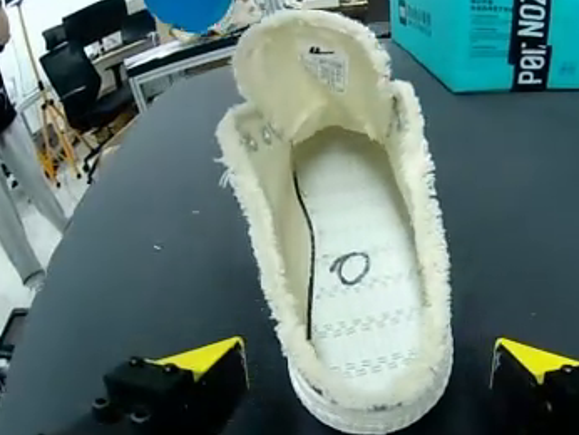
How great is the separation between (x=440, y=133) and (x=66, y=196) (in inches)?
105.47

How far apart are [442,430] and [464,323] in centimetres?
6.0

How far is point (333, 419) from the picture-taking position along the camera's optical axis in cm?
12.8

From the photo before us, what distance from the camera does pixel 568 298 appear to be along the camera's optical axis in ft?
0.492

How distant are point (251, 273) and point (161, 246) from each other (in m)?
0.089

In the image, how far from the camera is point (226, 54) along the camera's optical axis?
123.8cm

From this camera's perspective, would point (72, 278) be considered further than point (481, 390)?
Yes

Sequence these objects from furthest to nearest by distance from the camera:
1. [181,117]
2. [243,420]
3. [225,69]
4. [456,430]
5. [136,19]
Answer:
[136,19] → [225,69] → [181,117] → [243,420] → [456,430]

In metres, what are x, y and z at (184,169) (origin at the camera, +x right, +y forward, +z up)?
(-0.111, 0.356, 0.048)

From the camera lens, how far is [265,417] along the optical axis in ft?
0.496

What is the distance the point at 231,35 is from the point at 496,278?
51.61 inches

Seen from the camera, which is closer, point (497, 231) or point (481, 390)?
point (481, 390)

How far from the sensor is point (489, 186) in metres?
0.239

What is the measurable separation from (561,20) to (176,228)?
49.7 centimetres

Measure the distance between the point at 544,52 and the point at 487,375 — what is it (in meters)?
0.414

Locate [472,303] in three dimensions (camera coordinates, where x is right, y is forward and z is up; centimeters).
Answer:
(9.8, 16.9, -4.9)

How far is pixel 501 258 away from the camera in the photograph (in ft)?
0.610

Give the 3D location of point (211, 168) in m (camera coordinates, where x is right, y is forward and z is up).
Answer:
(-0.079, 0.345, 0.048)

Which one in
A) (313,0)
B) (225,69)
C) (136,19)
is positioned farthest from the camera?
(136,19)

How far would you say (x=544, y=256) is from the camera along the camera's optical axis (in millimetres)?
177

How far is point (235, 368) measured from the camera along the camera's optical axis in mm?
96

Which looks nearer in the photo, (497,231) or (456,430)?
(456,430)

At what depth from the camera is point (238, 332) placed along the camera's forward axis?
0.193m
